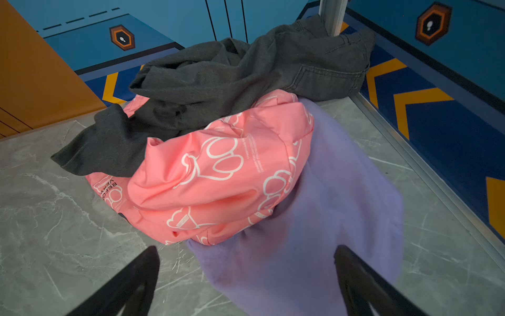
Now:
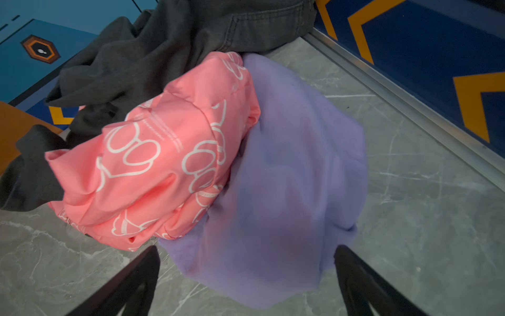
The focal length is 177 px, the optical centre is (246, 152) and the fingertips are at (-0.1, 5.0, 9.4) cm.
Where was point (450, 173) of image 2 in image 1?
[478, 264]
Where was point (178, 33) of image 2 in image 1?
[264, 70]
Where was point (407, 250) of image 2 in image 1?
out of view
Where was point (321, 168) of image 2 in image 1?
[373, 225]
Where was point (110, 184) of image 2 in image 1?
[194, 181]
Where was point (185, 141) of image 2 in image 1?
[266, 165]
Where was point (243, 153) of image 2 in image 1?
[298, 187]
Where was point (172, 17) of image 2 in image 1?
[261, 56]
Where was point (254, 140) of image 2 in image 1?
[309, 179]
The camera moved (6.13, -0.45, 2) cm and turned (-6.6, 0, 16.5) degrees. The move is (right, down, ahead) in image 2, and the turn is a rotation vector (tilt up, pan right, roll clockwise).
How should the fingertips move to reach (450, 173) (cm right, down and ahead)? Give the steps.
Same point in image 1: (478, 264)
Lens distortion: small
With the camera's turn undone = (478, 264) rotated by (6.6, 0, -16.5) degrees = (487, 172)
Disparity in x = 487 - 450 = 37 px
Pixels from centre = 487 - 246 = 241 px
Depth = (focal length * move right - pixels from centre * move ahead) / disparity = (177 * 6.13 - 241 * 2) / 37 = (1085.01 - 482) / 37 = 603.01 / 37 = 16.3 cm
Right of the camera = (x - centre x) * depth / focal length = (450 - 246) * 16.3 / 177 = 18.8 cm
Down from the camera = (y - centre y) * depth / focal length = (173 - 152) * 16.3 / 177 = 1.9 cm
From the fingertips = (right, down, depth) - fingertips = (18.8, 1.9, 16.3) - (-0.1, 5.0, 9.4) = (18.9, -3.1, 6.9) cm
Between the fingers? no
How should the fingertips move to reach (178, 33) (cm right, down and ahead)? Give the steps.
Same point in image 1: (264, 70)
Lens distortion: small
With the camera's turn undone = (264, 70) rotated by (6.6, 0, -16.5) degrees = (237, 42)
Disparity in x = 237 - 178 = 59 px
Pixels from centre = 237 - 246 = -9 px
Depth = (focal length * move right - pixels from centre * move ahead) / disparity = (177 * 6.13 - (-9) * 2) / 59 = (1085.01 - (-18)) / 59 = 1103.01 / 59 = 18.7 cm
Right of the camera ~ -7.3 cm
Down from the camera ~ -11.7 cm
From the fingertips = (right, down, depth) - fingertips = (-7.3, -11.7, 18.7) - (-0.1, 5.0, 9.4) = (-7.2, -16.7, 9.3) cm
Between the fingers? no
